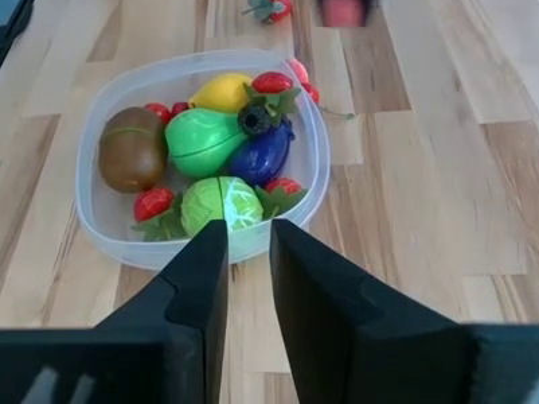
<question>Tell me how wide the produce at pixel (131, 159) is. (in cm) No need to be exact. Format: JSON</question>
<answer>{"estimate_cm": 5}</answer>
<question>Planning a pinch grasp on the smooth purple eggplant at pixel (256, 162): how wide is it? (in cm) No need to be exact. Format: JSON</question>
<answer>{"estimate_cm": 3}</answer>
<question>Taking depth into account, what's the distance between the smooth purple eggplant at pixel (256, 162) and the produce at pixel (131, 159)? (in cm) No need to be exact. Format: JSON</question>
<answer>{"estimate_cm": 9}</answer>
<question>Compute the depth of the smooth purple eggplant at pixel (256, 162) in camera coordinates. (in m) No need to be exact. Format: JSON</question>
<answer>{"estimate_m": 0.28}</answer>
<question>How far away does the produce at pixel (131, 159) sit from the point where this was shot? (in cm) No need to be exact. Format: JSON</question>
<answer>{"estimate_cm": 30}</answer>
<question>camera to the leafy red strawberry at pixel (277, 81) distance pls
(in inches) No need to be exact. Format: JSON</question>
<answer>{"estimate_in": 12}</answer>
